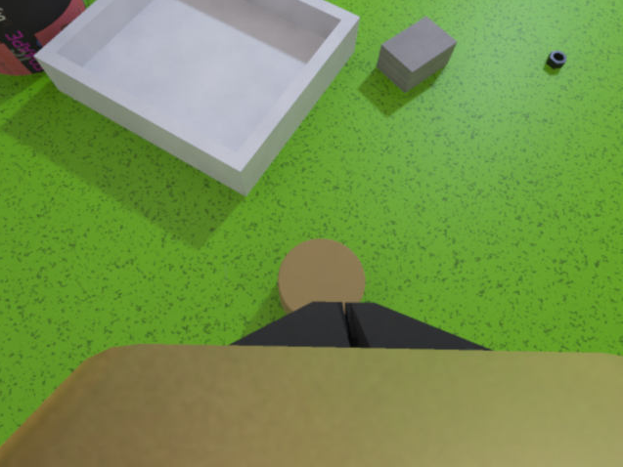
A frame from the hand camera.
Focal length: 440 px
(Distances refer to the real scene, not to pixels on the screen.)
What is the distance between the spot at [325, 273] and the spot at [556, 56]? Approximately 21.2 cm.
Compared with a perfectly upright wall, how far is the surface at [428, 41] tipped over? Approximately 90 deg.
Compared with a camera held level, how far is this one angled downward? Approximately 68 deg.
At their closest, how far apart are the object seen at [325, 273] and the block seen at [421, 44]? Approximately 11.4 cm.
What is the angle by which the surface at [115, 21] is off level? Approximately 90 deg.
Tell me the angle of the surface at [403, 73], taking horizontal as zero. Approximately 90 deg.
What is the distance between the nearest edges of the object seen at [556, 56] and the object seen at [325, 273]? Approximately 18.6 cm.
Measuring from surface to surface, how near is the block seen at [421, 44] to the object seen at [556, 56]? Approximately 6.3 cm.
